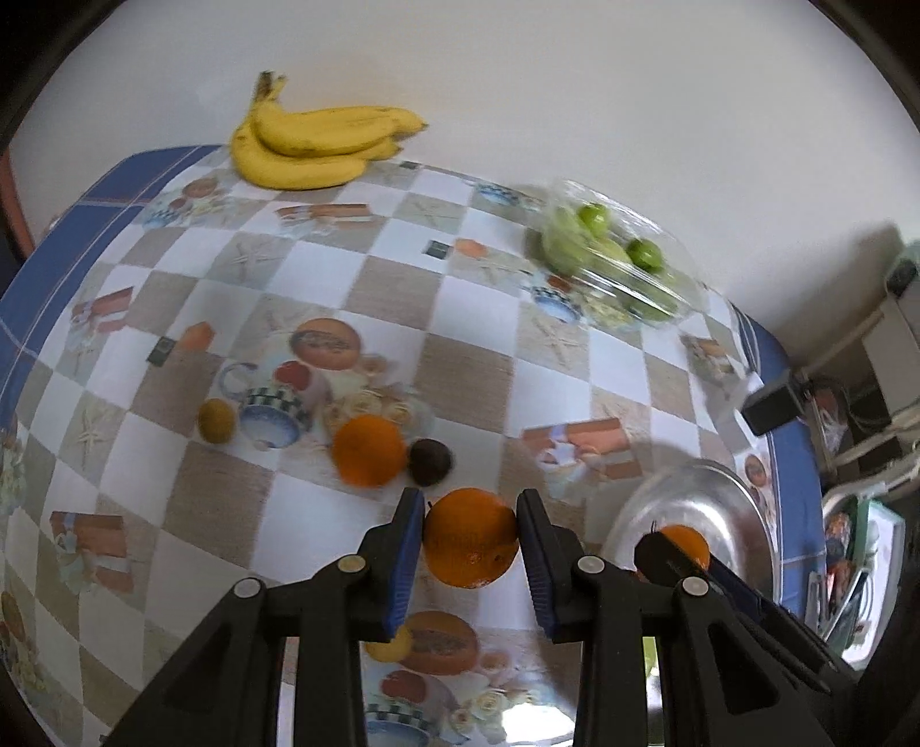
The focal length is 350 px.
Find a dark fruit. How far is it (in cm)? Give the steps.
Pixel: (429, 460)
Endpoints: (430, 438), (430, 486)
Size in the image = 486 − 438 = 48 px
Real size ≈ 2.7 cm
Distance from the camera = focal length × real size ÷ size in the image = 350 × 2.7 ÷ 48 = 19.7 cm
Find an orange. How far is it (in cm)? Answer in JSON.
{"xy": [470, 538], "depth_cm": 10.8}
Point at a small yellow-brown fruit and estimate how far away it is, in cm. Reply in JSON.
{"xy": [216, 421], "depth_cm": 16.5}
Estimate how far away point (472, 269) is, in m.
0.288
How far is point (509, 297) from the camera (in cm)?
28.4
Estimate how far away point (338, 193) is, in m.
0.300
